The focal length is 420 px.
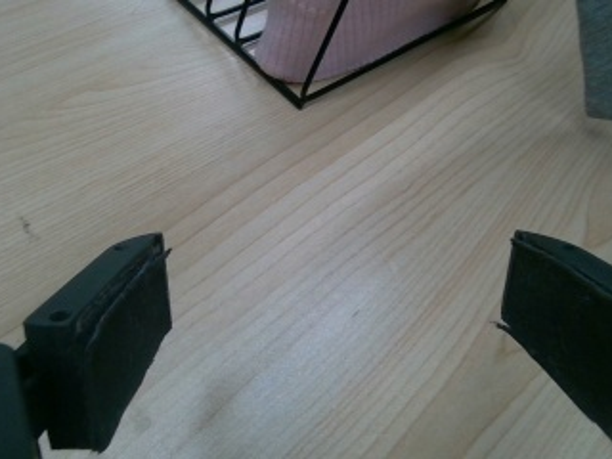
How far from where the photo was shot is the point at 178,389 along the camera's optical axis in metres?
0.14

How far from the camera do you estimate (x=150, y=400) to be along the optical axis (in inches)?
5.54

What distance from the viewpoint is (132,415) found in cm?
13.8

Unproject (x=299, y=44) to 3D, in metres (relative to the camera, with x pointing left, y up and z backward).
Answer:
(0.004, 0.094, -0.210)

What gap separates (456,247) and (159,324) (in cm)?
13.5

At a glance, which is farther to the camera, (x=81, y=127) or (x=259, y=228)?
(x=81, y=127)

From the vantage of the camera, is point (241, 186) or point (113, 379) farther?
point (241, 186)

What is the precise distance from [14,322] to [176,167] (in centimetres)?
9.3

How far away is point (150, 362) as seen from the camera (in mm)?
89

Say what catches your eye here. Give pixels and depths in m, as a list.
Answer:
- rack (306, 88): 0.218 m

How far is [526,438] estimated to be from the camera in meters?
0.14

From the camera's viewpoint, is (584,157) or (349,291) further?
(584,157)

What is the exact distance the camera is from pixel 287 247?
17.8 cm

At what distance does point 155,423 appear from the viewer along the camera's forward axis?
0.14m

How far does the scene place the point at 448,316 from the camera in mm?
166

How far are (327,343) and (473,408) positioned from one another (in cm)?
5.6

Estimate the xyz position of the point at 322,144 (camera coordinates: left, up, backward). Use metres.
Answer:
(-0.008, 0.043, -0.211)

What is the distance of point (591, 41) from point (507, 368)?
168 millimetres
